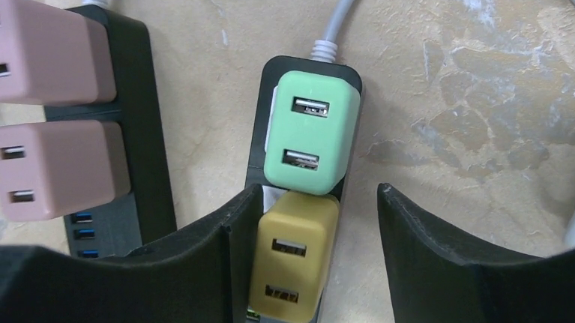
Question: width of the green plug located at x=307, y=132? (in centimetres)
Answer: 3.0 cm wide.

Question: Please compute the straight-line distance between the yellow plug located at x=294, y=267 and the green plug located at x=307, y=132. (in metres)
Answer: Around 0.047 m, point to point.

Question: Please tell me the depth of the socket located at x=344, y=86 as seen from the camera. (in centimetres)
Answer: Approximately 10.6 cm.

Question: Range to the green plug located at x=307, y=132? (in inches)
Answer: 4.2 in, roughly.

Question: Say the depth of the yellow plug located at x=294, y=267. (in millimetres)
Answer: It's roughly 113 mm from the lens.

